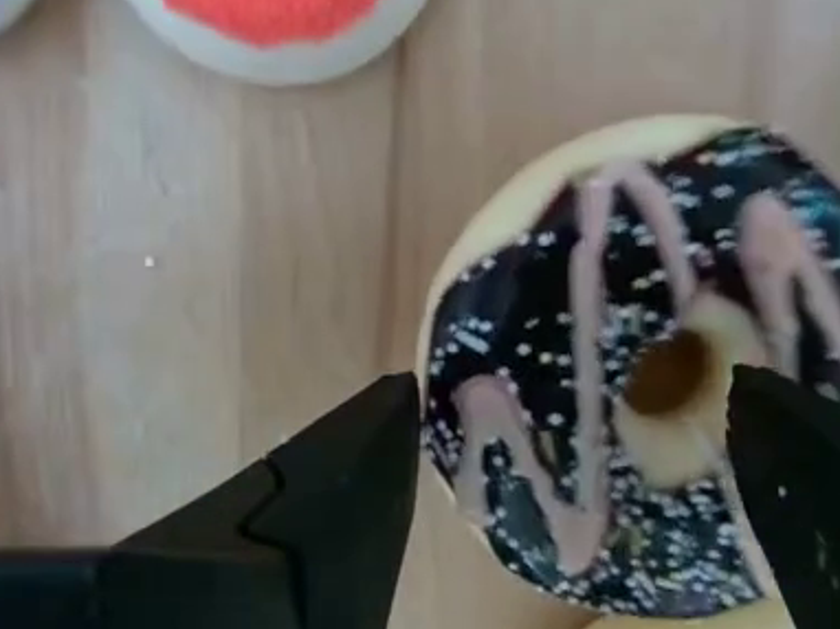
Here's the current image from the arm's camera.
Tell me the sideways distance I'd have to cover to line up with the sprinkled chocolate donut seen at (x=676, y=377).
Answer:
right: 0.014 meters
